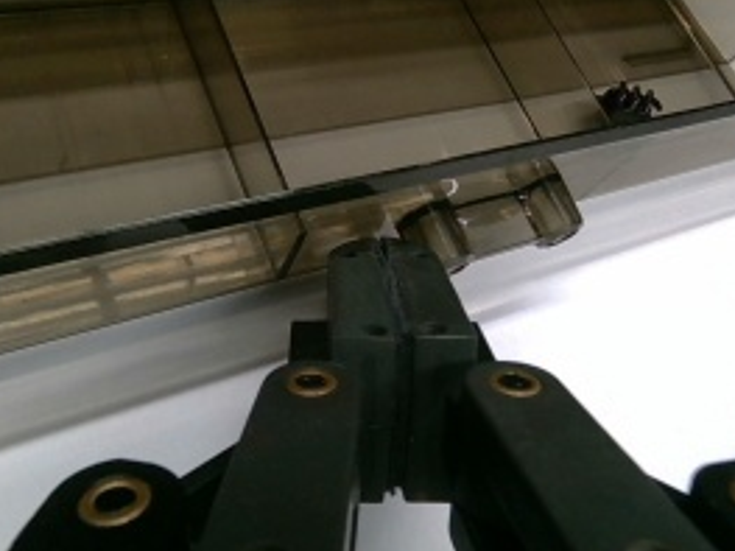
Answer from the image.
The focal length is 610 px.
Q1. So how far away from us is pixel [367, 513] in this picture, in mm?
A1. roughly 99mm

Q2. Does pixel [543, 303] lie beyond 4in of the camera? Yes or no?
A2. yes

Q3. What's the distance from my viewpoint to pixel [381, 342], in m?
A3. roughly 0.064m

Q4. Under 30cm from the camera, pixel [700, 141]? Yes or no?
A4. yes

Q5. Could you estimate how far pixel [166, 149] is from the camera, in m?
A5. roughly 0.108m

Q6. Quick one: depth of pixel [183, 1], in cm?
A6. roughly 11.7cm

